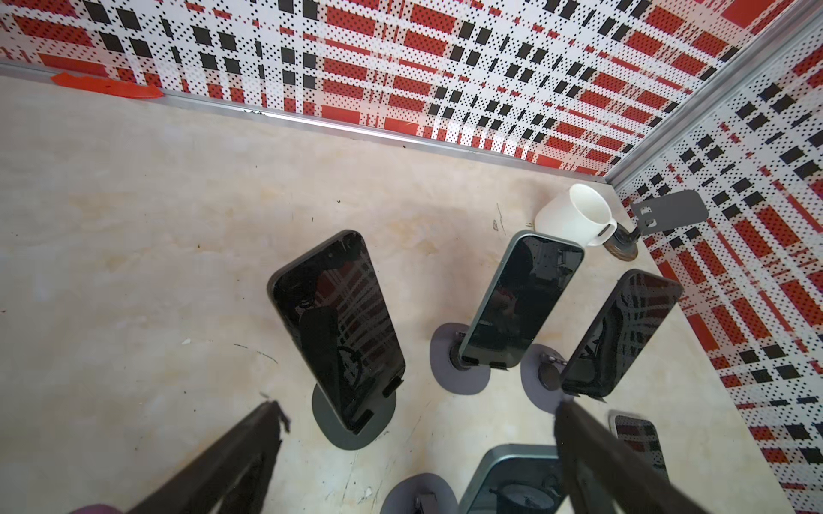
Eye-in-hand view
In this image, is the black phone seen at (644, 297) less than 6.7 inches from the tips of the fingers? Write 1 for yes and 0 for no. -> 0
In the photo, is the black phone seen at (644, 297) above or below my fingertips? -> above
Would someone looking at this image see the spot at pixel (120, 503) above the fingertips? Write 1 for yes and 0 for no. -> 0
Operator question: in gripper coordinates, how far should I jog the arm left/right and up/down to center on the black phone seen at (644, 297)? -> right: 8.9 inches / down: 3.0 inches
